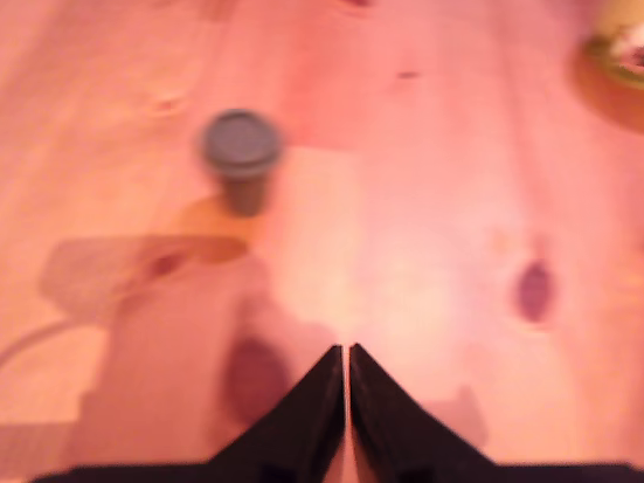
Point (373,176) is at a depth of 27 cm.
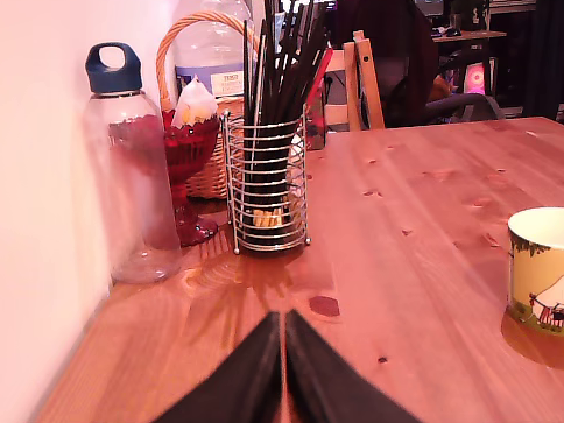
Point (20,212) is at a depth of 40 cm.
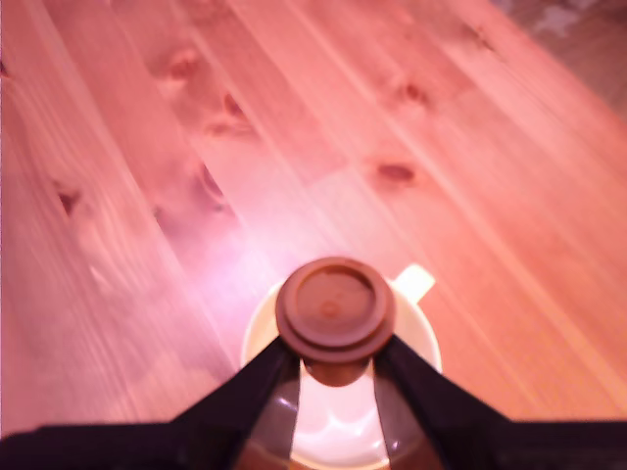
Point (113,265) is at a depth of 27 cm.
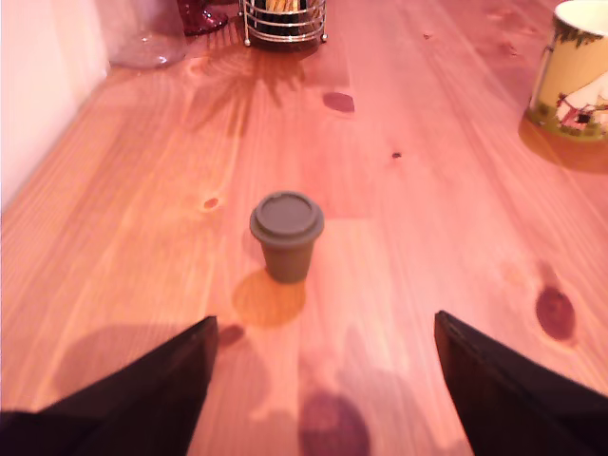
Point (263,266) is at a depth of 24 cm.
